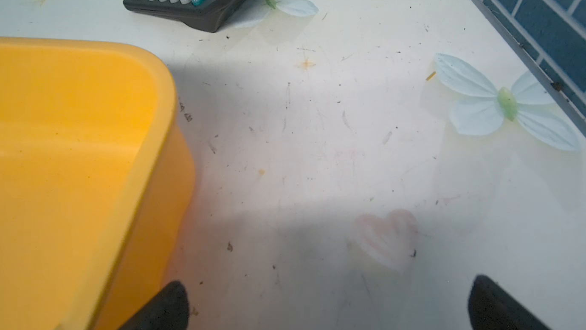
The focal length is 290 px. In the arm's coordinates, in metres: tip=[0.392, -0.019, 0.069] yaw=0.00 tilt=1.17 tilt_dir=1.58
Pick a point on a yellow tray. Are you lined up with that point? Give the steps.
Yellow tray: pixel (51, 169)
Where the gripper would land, going straight down: (324, 319)
Offset right in the picture ≈ -0.175 m
Offset up in the picture ≈ 0.075 m
Picture right, in the arm's axes = (cos(yaw), sin(yaw)) = (cos(0.00), sin(0.00)) = (1.000, 0.000)
Picture up, in the arm's axes = (-sin(yaw), cos(yaw)) = (0.000, 1.000)
Move = offset right * picture right + offset up * picture up = -0.175 * (1.000, 0.000) + 0.075 * (0.000, 1.000) = (-0.175, 0.075) m
New position = tip + move = (0.392, -0.019) + (-0.175, 0.075) = (0.217, 0.056) m
Distance to move = sqrt((-0.175)^2 + 0.075^2) = 0.190 m
Lined up (within 0.02 m)? 0.190 >= 0.02, so no
